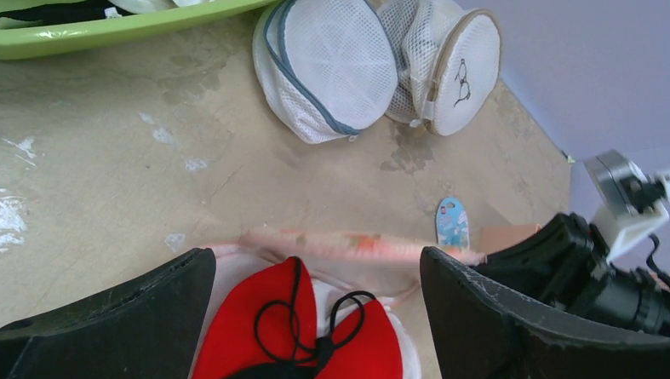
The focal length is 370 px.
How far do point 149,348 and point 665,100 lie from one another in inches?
36.35

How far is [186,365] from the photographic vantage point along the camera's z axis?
120 millimetres

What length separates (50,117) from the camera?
10.52 inches

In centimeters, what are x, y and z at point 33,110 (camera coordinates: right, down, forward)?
(-21.7, -5.7, 26.2)

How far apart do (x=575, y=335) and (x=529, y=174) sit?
0.77m

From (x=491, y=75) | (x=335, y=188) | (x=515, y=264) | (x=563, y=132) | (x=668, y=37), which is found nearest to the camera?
(x=515, y=264)

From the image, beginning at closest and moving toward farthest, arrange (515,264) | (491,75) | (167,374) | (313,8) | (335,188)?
(167,374), (515,264), (313,8), (335,188), (491,75)

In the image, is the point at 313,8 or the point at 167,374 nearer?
the point at 167,374

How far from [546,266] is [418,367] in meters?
0.24

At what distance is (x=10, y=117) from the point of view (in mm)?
253

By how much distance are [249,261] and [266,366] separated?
3.50 inches

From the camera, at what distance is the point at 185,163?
0.32 m

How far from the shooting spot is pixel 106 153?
0.29m

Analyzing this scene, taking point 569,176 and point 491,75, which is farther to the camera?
point 569,176

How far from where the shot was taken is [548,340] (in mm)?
61

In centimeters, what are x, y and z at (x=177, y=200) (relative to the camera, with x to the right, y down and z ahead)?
(-13.5, 1.0, 31.4)

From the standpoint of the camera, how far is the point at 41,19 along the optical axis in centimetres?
25.8

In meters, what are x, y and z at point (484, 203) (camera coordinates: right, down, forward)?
(0.253, 0.024, 0.618)

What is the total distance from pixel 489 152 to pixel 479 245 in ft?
0.56

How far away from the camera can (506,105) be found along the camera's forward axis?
28.19 inches

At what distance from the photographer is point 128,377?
0.09 m

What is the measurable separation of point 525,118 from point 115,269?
773mm

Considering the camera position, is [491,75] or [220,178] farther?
[491,75]
